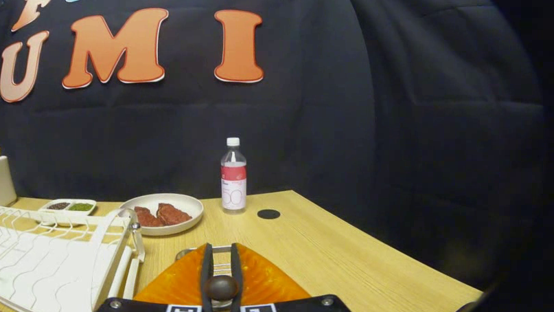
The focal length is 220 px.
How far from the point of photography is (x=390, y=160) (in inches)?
29.77

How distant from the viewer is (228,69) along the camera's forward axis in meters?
0.62

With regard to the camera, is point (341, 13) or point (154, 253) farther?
point (341, 13)

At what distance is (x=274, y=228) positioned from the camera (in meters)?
0.43

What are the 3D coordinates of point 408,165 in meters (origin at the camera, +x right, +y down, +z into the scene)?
(0.481, 0.041, 0.709)

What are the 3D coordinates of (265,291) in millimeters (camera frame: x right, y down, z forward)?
(-1, 72, 87)

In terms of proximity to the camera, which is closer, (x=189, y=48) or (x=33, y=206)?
(x=33, y=206)

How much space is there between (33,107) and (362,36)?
4.027 feet

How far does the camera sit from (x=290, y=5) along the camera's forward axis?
26.31 inches

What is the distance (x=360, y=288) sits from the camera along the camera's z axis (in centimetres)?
23.5

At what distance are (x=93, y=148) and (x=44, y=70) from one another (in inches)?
14.81

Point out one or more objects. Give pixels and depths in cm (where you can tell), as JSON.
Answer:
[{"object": "white wire dish rack", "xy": [35, 261]}, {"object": "basket", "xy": [125, 240], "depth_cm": 22.2}, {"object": "small two-part sauce dish", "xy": [69, 207], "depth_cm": 35.3}, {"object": "spoon", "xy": [222, 289], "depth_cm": 8.2}, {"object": "clear bottle", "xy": [233, 175]}, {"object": "wooden table", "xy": [378, 282], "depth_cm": 24.3}]

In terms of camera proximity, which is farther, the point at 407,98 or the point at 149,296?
the point at 407,98

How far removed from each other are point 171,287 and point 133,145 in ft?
1.95

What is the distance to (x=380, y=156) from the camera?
30.86 inches

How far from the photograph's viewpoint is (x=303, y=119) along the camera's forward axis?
0.74 meters

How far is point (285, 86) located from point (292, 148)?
23.4 cm

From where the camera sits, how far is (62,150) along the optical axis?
44.5 centimetres
